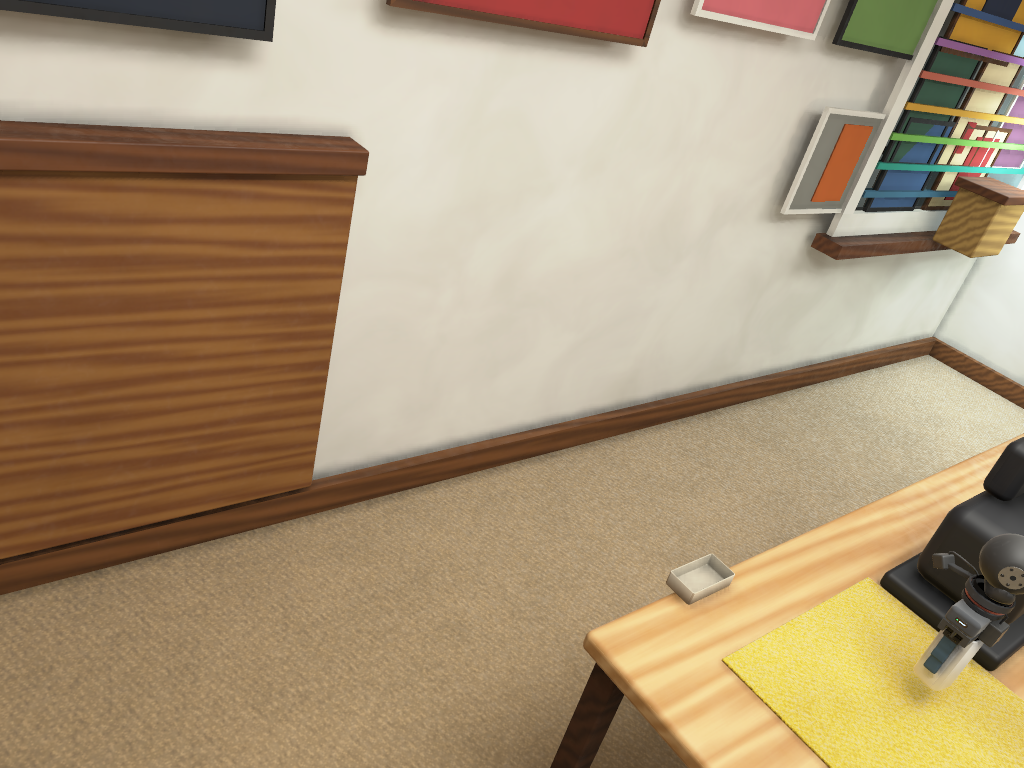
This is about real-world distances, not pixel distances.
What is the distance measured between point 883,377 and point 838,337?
0.499m

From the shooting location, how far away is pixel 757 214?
313.9 cm

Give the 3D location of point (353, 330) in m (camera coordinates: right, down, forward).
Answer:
(-0.438, -0.148, 2.267)

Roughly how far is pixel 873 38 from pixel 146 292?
2498mm

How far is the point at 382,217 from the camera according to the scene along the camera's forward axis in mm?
2120

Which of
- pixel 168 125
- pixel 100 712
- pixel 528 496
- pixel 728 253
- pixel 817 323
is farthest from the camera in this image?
pixel 817 323

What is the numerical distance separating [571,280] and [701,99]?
0.699 m

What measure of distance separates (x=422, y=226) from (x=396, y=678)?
3.853 feet

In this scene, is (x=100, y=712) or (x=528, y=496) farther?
(x=528, y=496)

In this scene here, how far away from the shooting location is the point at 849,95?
120.98 inches

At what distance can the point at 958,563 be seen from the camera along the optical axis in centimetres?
152.9

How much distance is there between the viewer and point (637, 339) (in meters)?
3.116

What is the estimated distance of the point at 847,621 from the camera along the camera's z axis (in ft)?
4.914

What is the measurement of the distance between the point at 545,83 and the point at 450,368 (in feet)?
2.937

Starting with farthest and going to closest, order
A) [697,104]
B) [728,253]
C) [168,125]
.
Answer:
1. [728,253]
2. [697,104]
3. [168,125]

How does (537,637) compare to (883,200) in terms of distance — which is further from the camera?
(883,200)

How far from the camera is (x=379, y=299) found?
2.262 metres

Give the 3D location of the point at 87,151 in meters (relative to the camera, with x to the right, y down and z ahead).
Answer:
(-0.789, -0.432, 1.525)

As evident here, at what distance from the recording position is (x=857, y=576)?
163.1 cm

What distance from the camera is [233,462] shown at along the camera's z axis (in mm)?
2176

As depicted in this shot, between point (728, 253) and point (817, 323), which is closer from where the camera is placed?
point (728, 253)

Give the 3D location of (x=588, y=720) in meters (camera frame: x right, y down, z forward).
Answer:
(0.130, 0.573, 1.397)

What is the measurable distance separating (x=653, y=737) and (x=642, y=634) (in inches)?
35.36
